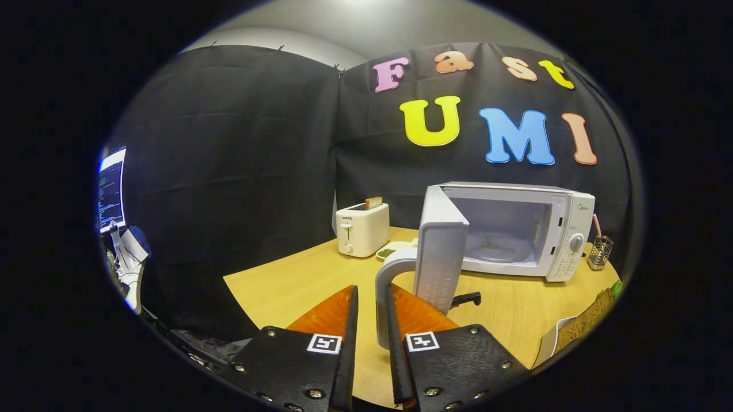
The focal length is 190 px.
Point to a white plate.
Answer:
(547,343)

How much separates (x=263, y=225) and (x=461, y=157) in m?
1.016

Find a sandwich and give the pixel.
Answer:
(590, 317)

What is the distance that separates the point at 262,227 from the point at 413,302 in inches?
36.23

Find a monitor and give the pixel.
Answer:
[111,189]

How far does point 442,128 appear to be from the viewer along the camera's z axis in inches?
29.75

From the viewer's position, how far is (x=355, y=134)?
3.372 feet

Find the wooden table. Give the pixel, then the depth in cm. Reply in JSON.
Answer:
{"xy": [275, 286], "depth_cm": 40.4}

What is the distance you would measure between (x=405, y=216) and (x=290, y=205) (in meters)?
0.609

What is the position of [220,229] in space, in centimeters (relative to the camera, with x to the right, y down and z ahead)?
(-70.2, 8.6, 65.3)

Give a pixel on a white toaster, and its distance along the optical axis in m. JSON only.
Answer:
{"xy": [362, 229], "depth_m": 0.565}

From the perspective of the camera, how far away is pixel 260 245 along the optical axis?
81.8 centimetres

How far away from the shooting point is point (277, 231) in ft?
2.916

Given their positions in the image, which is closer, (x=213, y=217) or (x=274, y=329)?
(x=274, y=329)

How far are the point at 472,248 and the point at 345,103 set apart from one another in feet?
3.906

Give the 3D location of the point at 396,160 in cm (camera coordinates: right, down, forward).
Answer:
(12.5, -31.3, 92.7)

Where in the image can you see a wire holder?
(600, 252)

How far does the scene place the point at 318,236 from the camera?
43.29 inches

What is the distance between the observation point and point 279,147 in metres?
0.834

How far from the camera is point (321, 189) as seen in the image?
107.3 centimetres

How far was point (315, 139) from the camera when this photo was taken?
98.3 centimetres

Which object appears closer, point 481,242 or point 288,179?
point 481,242

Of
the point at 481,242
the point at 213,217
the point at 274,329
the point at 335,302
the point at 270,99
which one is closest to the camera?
the point at 274,329
